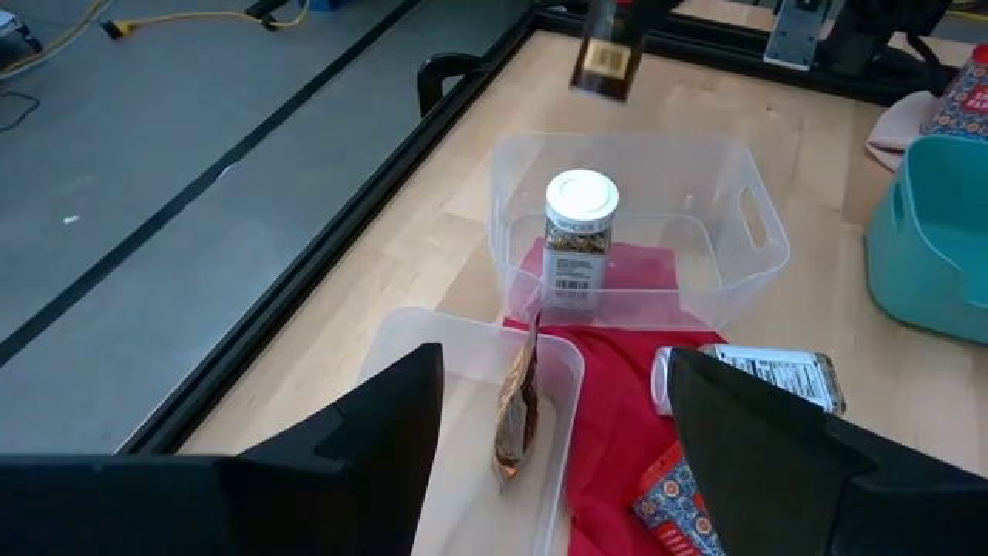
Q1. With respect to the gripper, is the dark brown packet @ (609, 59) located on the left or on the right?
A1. Right for the dark brown packet @ (609, 59).

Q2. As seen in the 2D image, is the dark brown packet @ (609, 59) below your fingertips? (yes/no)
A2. No.

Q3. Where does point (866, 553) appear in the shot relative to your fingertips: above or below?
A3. Point (866, 553) appears below the fingertips in the shot.

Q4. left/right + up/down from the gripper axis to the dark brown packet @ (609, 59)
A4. Shift 7.1 centimeters right and 8.6 centimeters up.

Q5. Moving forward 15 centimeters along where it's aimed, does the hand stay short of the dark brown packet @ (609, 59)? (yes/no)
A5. yes

